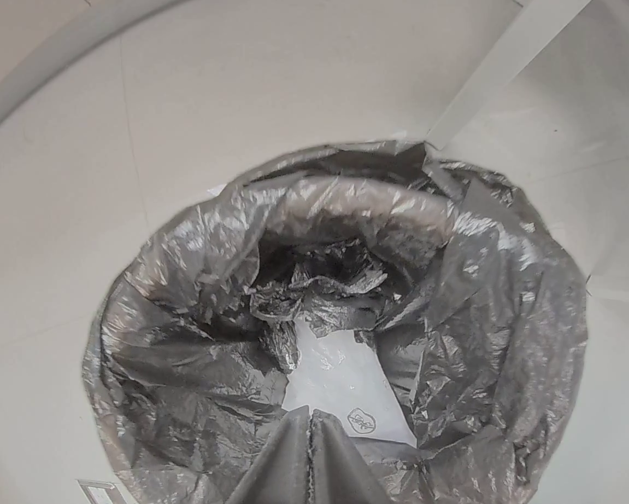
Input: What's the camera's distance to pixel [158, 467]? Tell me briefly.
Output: The distance between the lens and pixel [158, 467] is 110 mm.
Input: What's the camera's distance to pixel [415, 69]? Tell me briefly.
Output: The distance between the lens and pixel [415, 69] is 341 mm.
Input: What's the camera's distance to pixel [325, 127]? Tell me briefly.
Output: The distance between the lens and pixel [325, 127] is 346 mm.
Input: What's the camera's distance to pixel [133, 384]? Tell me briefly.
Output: The distance between the lens and pixel [133, 384] is 111 mm.
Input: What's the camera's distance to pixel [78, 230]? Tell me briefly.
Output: The distance between the lens and pixel [78, 230] is 361 mm.
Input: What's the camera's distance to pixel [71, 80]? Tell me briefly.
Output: The distance between the lens and pixel [71, 80] is 362 mm.
